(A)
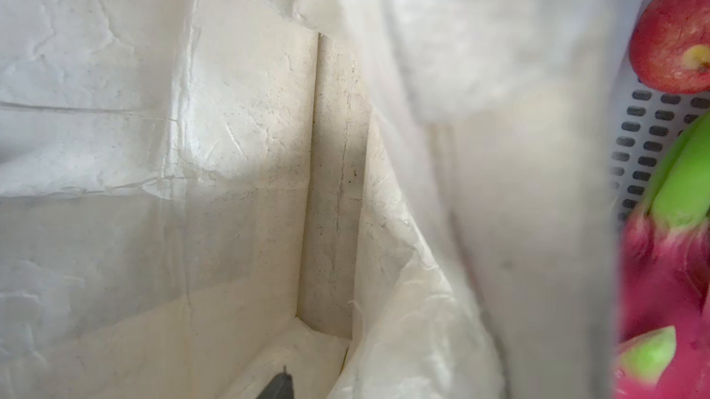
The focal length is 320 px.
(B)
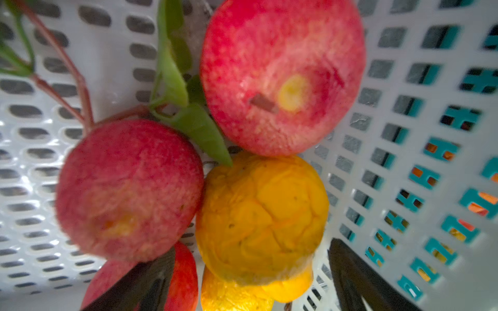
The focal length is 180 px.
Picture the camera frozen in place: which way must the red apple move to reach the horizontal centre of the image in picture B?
right

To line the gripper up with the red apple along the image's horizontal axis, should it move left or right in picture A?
right

